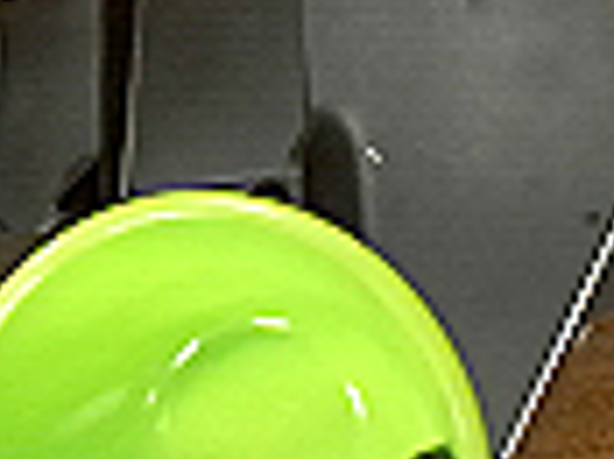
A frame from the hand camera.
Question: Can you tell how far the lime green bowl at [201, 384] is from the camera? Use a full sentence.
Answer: The lime green bowl at [201, 384] appears at a camera distance of 171 millimeters.

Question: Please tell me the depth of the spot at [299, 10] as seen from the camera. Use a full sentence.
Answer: The distance from the camera to the spot at [299, 10] is 517 millimeters.

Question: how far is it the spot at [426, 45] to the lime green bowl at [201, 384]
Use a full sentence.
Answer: The spot at [426, 45] and the lime green bowl at [201, 384] are 329 millimeters apart.

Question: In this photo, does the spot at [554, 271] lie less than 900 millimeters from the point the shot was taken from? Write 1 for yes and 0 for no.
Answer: 1

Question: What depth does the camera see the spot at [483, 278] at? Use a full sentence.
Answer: From the viewpoint of this photo, the spot at [483, 278] is 398 millimeters away.

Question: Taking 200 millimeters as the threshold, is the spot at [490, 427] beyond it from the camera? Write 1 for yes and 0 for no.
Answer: 1

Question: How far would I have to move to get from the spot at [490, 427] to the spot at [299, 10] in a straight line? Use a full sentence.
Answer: A straight line from the spot at [490, 427] to the spot at [299, 10] would be 348 millimeters long.

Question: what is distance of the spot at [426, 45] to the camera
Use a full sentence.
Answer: The camera sees the spot at [426, 45] at a depth of 432 millimeters.

